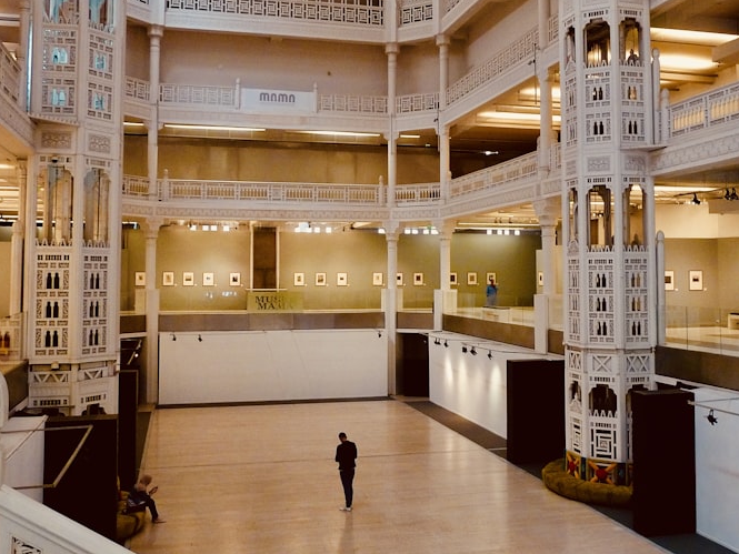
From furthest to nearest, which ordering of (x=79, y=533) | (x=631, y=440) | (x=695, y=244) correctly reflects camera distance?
(x=695, y=244)
(x=631, y=440)
(x=79, y=533)

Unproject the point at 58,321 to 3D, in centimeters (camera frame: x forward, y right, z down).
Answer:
(1671, -656, 92)

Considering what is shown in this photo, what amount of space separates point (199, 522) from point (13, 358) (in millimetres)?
5064

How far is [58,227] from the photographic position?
1697 cm

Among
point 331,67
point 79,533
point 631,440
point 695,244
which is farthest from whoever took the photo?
point 331,67

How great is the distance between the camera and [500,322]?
23777 mm

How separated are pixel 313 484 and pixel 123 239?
19671 mm

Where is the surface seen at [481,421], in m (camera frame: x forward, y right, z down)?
(23.85, 3.45, 4.40)

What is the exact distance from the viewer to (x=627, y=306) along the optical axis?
54.7ft

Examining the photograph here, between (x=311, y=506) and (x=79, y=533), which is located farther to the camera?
(x=311, y=506)

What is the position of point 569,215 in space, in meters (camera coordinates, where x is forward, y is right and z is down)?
(17.71, 4.66, -1.42)

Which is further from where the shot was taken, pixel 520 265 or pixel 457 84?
pixel 520 265

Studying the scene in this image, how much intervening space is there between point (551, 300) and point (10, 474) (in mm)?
14209

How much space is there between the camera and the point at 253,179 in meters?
33.4

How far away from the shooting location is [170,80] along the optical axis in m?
30.9

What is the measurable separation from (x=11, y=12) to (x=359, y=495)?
14.6 meters

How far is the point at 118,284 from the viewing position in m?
17.8

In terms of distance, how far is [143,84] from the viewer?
28.5 metres

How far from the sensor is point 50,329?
16.6 m

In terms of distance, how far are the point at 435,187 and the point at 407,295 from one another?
15.2 feet

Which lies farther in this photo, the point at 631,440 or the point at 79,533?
the point at 631,440

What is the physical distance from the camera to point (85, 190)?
56.5 feet

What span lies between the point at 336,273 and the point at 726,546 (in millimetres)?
23343
